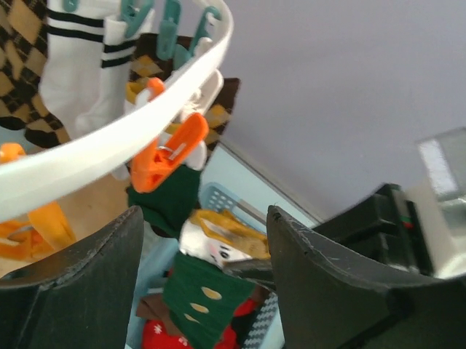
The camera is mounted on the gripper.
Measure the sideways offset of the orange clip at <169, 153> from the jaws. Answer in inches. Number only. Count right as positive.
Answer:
-0.7
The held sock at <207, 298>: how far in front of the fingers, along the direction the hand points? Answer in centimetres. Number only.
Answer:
1.5
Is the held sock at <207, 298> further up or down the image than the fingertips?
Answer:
down
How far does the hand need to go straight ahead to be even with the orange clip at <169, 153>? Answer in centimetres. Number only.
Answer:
3.3
